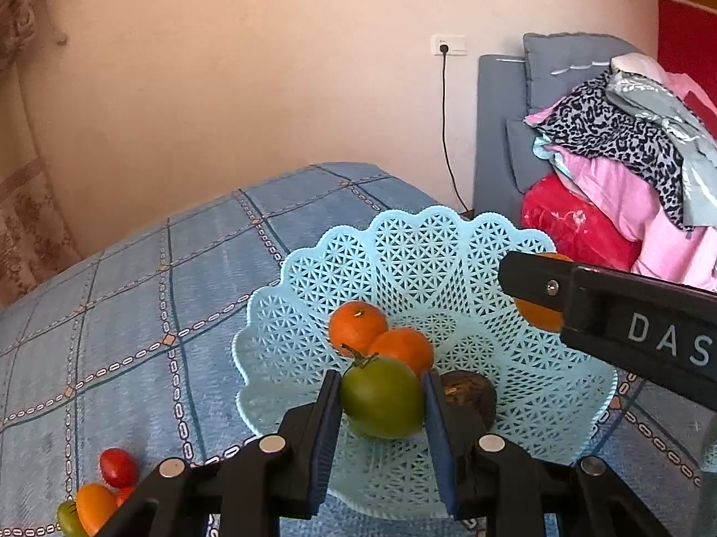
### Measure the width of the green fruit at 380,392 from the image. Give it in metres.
0.028 metres.

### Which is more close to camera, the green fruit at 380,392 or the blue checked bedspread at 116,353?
The green fruit.

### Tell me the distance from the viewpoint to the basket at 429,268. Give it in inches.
10.3 inches.

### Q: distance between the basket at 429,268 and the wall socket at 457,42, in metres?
1.338 metres.

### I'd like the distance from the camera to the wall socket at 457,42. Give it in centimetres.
109.0 centimetres.

